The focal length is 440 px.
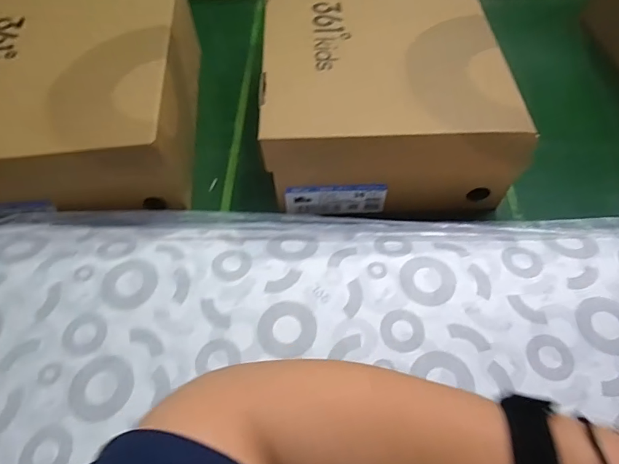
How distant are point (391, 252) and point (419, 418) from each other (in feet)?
0.700

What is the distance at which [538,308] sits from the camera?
366 mm

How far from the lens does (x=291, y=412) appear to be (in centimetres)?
20.8

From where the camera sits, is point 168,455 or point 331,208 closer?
point 168,455

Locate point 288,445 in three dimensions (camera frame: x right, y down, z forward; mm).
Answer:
(-9, 95, 198)

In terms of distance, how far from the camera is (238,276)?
0.396m

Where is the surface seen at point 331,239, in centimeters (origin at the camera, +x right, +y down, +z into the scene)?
(2.1, 0.7, 42.2)

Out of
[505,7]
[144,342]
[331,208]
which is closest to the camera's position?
[144,342]

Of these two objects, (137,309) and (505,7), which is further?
(505,7)

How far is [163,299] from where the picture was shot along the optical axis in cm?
38.7

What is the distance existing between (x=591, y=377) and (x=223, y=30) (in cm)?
66.1

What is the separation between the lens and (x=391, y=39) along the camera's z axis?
0.452 meters

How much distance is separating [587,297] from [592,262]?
1.51 inches

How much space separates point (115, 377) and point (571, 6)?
0.720 m

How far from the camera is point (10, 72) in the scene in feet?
1.461

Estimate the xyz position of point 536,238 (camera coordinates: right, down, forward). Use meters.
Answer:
(0.220, 0.006, 0.416)

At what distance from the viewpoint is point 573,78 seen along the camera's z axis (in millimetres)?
597

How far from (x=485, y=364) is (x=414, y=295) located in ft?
0.252

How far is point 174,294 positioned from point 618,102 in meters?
0.589

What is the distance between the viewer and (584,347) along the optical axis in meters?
0.347

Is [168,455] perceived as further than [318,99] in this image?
No

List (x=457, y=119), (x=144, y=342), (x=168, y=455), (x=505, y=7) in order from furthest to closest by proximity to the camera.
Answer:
(x=505, y=7), (x=457, y=119), (x=144, y=342), (x=168, y=455)

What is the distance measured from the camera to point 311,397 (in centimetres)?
21.5
